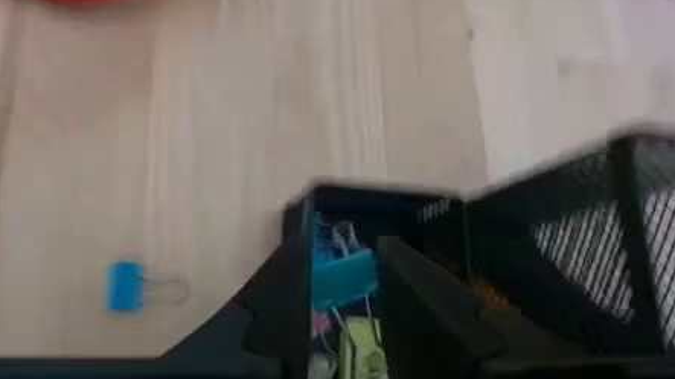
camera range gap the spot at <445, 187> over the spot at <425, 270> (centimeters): 12
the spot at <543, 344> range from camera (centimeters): 6
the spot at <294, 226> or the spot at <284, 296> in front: spot at <284, 296>
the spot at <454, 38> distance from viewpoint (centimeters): 23
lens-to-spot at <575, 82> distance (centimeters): 25
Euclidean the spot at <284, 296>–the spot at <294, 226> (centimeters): 9
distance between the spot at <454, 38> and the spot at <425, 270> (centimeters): 17
